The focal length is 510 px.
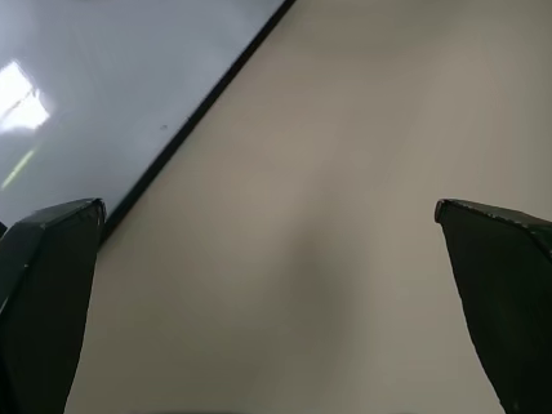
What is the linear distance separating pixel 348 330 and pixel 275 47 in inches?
5.19

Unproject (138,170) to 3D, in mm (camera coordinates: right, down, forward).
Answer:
(-50, -13, 183)

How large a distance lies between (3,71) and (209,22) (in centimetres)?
8.8

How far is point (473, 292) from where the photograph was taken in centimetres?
9.4

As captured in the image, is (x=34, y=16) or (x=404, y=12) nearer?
(x=34, y=16)

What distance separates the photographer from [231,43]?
216 millimetres

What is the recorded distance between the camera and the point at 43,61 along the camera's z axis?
0.17 metres

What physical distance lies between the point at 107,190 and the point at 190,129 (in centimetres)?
4.4

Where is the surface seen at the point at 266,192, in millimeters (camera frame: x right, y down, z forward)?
(-4, -6, 198)

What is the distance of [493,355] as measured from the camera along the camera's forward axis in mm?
87

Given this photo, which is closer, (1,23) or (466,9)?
(1,23)

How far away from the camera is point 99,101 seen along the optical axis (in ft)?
0.58

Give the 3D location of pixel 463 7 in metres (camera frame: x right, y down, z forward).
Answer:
(0.096, -0.103, 0.262)

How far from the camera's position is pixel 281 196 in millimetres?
198

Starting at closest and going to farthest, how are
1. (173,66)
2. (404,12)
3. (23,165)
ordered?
(23,165) → (173,66) → (404,12)

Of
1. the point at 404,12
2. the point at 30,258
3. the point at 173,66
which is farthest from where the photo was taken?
the point at 404,12

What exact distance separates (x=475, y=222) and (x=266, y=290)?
0.317 feet

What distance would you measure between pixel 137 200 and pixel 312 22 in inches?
5.01

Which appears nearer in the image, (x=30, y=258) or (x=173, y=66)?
(x=30, y=258)

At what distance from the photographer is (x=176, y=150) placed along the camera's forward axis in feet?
0.64

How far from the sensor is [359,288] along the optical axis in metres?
0.19

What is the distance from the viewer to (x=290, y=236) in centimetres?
19.1
